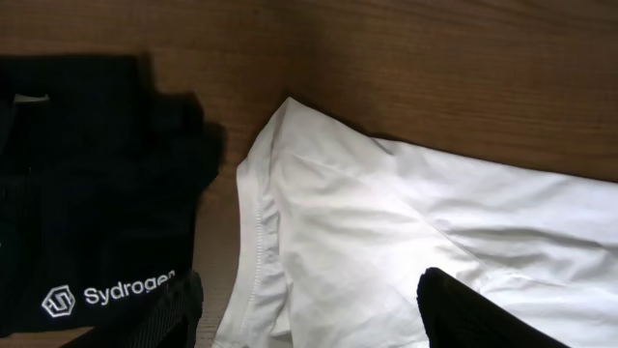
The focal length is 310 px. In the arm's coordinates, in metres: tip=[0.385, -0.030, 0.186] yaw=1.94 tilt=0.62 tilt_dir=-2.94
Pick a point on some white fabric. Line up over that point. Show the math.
White fabric: pixel (368, 209)
Where the gripper would land: (283, 243)
Offset right in the picture ≈ 0.077 m
Offset up in the picture ≈ 0.033 m
Picture right, in the arm's axes = (cos(yaw), sin(yaw)) = (cos(1.94), sin(1.94)) = (-0.361, 0.933)
Picture up, in the arm's axes = (-sin(yaw), cos(yaw)) = (-0.933, -0.361)
Move = offset right × picture right + offset up × picture up = 0.077 × (-0.361, 0.933) + 0.033 × (-0.933, -0.361) = (-0.059, 0.060) m
Target = tip + move = (0.385, -0.030) + (-0.059, 0.060) = (0.326, 0.030) m
Length of the move = √((-0.059)² + 0.060²) = 0.084 m
Lined up before the move (within 0.02 m)? 0.084 ≥ 0.02, so no
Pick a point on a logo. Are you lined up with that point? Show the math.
Logo: pixel (59, 303)
Where the gripper would land: (283, 243)
Offset right in the picture ≈ -0.160 m
Offset up in the picture ≈ -0.040 m
Picture right, in the arm's axes = (cos(yaw), sin(yaw)) = (cos(1.94), sin(1.94)) = (-0.361, 0.933)
Picture up, in the arm's axes = (-sin(yaw), cos(yaw)) = (-0.933, -0.361)
Move = offset right × picture right + offset up × picture up = -0.160 × (-0.361, 0.933) + (-0.040) × (-0.933, -0.361) = (0.095, -0.135) m
Target = tip + move = (0.385, -0.030) + (0.095, -0.135) = (0.480, -0.165) m
Length of the move = √(0.095² + (-0.135)²) = 0.165 m
Lined up (within 0.02 m)? 0.165 ≥ 0.02, so no
